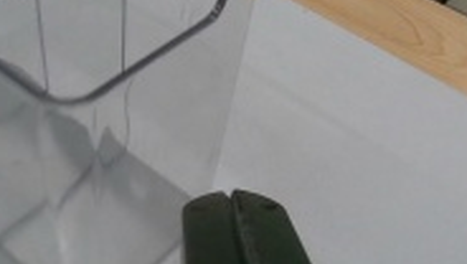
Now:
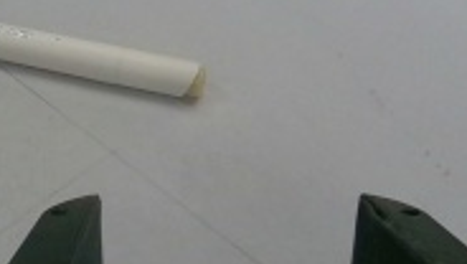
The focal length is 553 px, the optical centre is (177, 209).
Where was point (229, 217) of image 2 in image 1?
out of view
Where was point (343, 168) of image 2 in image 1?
out of view
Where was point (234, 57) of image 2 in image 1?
out of view
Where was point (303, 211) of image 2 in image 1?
out of view
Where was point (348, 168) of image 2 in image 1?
out of view
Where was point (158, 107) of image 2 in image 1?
out of view
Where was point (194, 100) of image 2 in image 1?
out of view
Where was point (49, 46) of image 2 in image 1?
out of view
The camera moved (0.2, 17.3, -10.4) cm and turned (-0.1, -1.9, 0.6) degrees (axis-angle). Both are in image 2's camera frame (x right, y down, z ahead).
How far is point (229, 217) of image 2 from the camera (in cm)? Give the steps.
In image 1: out of view, so can't triangulate
Depth by eye ≈ 16.3 cm
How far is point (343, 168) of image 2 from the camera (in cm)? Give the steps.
In image 1: out of view, so can't triangulate
Depth by eye ≈ 17.7 cm
